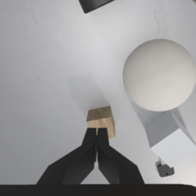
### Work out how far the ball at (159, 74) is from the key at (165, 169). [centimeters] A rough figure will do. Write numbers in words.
seventeen centimetres

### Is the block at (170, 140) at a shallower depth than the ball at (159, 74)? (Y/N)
N

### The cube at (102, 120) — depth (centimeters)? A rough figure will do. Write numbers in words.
twenty-one centimetres

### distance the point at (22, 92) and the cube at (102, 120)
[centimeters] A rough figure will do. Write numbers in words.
ten centimetres

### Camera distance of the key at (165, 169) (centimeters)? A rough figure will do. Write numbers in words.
twenty-seven centimetres

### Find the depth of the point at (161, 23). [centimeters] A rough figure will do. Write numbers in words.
nineteen centimetres

